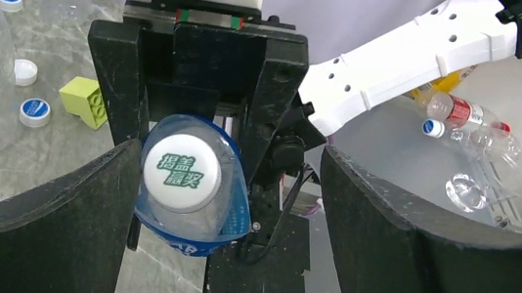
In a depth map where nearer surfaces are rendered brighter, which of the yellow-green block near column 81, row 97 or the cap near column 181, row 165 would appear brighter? the cap
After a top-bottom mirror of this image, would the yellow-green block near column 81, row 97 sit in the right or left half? left
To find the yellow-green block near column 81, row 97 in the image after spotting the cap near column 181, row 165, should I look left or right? left
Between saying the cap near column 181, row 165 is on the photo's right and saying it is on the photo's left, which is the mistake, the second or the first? the first
